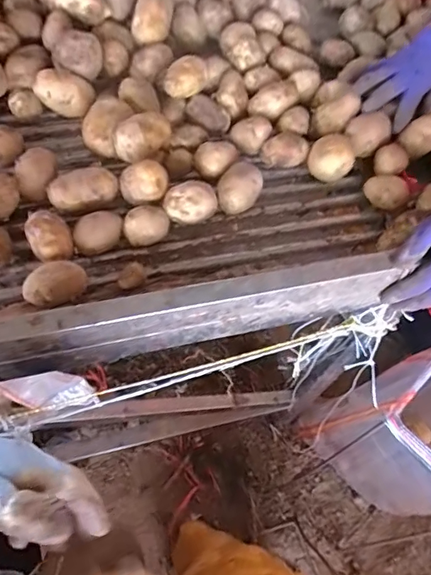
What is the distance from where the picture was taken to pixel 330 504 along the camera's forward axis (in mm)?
1144

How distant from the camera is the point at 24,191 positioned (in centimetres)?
56.8

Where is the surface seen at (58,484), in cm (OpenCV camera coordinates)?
(-11.4, 14.3, 33.5)

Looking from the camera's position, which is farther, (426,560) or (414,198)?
(426,560)

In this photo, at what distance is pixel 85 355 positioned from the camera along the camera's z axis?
0.517 metres

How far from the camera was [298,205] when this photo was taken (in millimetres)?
633

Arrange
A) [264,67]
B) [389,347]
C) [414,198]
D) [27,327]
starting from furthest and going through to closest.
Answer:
1. [389,347]
2. [264,67]
3. [414,198]
4. [27,327]

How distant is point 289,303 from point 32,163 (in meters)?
0.356

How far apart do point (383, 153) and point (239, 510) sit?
0.890 metres

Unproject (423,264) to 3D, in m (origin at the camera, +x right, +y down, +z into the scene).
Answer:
(0.237, -0.026, 0.528)

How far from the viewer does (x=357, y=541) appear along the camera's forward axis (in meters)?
1.107

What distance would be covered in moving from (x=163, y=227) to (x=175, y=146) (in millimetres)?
142

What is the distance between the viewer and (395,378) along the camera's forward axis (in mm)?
881

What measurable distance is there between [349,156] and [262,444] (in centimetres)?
79.9

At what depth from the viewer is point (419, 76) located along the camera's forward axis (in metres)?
0.649

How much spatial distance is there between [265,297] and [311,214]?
0.185m

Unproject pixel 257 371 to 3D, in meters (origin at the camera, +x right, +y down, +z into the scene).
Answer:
(0.113, 0.227, 1.256)

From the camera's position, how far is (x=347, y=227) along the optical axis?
0.619 m

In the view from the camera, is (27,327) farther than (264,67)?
No

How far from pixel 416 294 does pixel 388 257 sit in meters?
0.058

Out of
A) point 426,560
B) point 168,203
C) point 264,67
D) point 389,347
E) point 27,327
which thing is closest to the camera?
point 27,327

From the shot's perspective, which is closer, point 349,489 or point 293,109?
point 293,109

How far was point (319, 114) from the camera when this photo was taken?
0.656 meters
